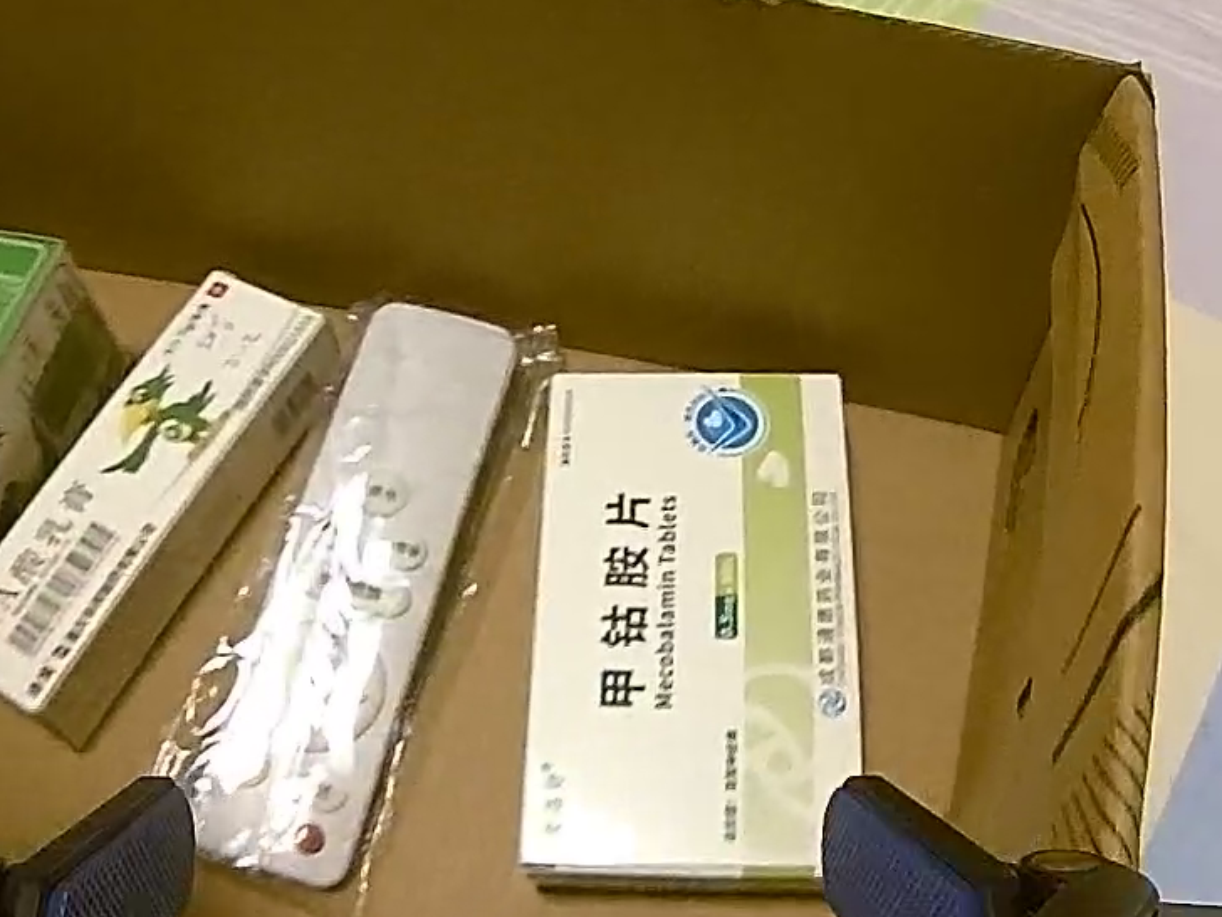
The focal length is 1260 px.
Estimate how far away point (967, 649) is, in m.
0.282
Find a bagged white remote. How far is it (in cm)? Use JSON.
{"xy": [281, 770], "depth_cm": 27.8}
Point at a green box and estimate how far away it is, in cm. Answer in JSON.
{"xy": [10, 360], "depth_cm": 29.9}
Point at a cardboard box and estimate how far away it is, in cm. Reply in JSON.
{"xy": [496, 140], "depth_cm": 27.3}
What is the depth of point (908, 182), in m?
0.243
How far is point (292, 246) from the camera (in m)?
0.333
